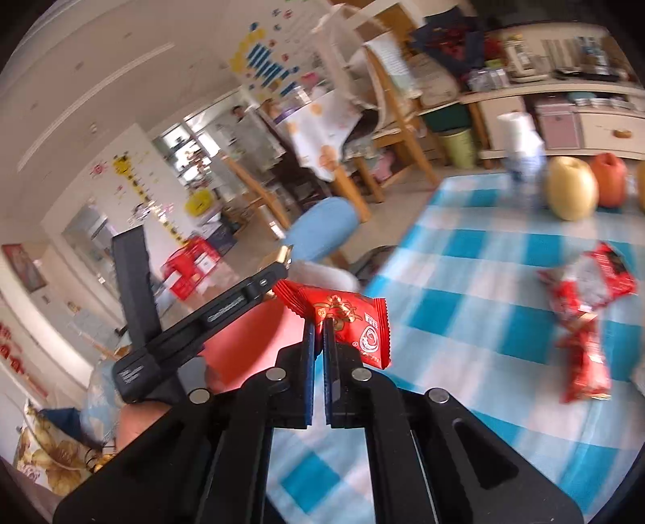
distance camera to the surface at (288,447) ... 21 centimeters
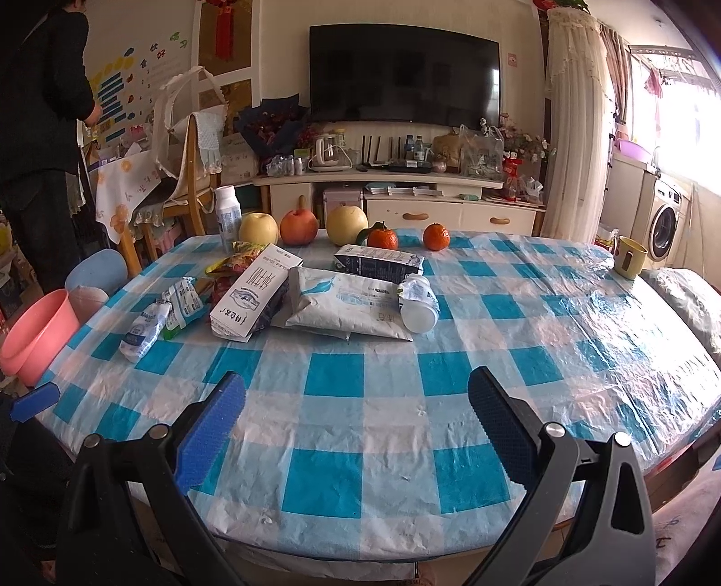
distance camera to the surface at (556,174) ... 132 centimeters
